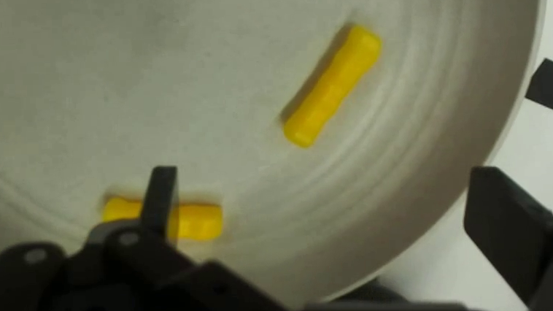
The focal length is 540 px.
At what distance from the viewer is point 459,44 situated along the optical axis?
208 millimetres

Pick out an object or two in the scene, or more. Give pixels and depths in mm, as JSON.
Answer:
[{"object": "plate", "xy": [96, 42], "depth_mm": 200}]

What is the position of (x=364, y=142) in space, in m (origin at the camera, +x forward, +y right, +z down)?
(0.230, 0.036, -0.006)

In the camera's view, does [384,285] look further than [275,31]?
Yes

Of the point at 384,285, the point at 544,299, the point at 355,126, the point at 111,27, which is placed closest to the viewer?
the point at 544,299

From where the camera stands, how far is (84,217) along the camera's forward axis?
0.769 feet

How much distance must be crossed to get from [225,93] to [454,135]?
0.091 metres

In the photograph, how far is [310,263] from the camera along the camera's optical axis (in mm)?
242

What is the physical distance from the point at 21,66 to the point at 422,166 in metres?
0.166

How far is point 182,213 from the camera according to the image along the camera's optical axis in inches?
9.09

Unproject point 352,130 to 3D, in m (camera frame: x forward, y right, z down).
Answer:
(0.227, 0.031, -0.011)

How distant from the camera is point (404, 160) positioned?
228mm

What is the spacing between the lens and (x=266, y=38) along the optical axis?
0.678ft

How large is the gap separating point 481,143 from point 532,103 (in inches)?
1.60

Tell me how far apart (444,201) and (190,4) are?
0.411ft

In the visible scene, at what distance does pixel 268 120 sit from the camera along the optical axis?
0.223 metres

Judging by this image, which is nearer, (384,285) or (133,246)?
(133,246)

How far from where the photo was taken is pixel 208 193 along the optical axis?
23.6 cm
